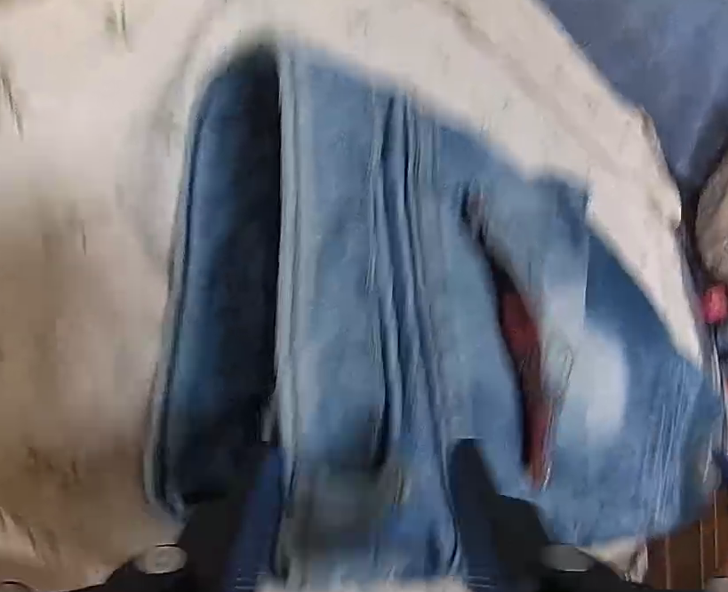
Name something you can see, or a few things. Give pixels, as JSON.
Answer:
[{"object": "jeans", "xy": [399, 294]}]

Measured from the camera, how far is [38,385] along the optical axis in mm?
130

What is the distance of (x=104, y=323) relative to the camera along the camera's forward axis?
149 millimetres

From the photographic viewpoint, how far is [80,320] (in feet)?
0.473

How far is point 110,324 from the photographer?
151 mm

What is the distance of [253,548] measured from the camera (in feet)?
0.278

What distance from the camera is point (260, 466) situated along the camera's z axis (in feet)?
0.348
